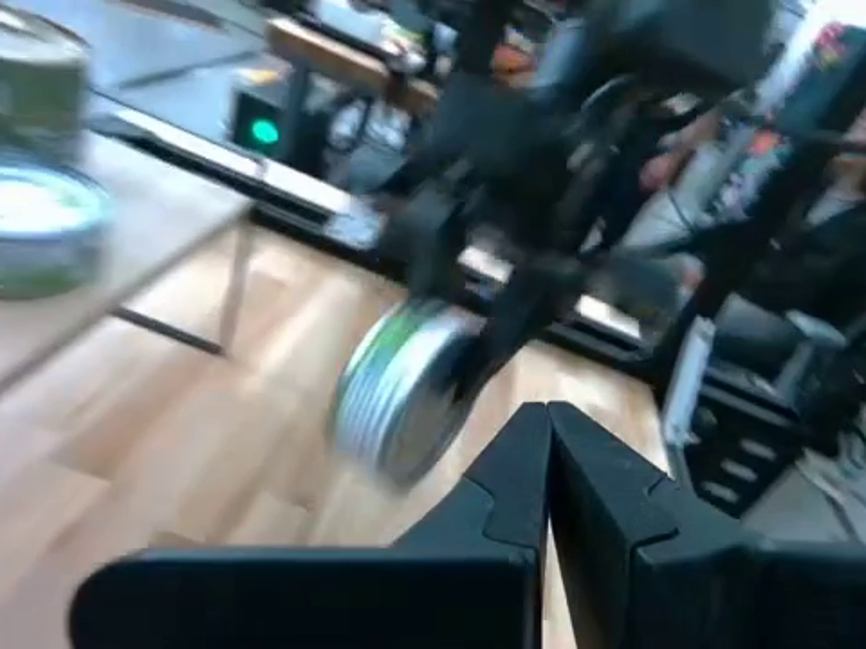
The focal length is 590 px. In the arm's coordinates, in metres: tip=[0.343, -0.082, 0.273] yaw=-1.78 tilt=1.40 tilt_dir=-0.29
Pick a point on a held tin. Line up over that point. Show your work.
Held tin: at (399, 390)
Where the gripper would land: below the image
Gap right in the image ≈ -0.020 m
Gap up in the image ≈ 0.111 m
Image right, in the arm's axes = (cos(yaw), sin(yaw)) = (cos(-1.78), sin(-1.78)) = (-0.208, -0.978)
Image up, in the arm's axes = (-sin(yaw), cos(yaw)) = (0.978, -0.208)
Move = gap right × image right + gap up × image up = -0.020 × (-0.208, -0.978) + 0.111 × (0.978, -0.208) = (0.113, -0.004) m
Goal = tip + move = (0.343, -0.082) + (0.113, -0.004) = (0.456, -0.086) m
Length of the move = √(0.113² + (-0.004)²) = 0.113 m
Lined up already (within 0.02 m)? 0.113 ≥ 0.02, so no
